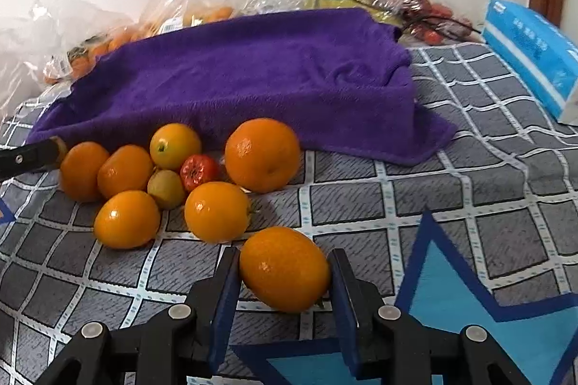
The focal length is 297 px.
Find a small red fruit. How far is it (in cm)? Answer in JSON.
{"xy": [199, 172], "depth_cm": 16.5}
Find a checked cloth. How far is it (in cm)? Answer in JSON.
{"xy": [494, 190], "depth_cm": 12.8}
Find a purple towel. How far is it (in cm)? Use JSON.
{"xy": [259, 80], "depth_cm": 25.8}
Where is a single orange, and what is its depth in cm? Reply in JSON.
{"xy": [284, 270], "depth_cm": 9.8}
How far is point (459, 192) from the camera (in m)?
0.132
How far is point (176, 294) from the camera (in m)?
0.131
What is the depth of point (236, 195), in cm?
14.2
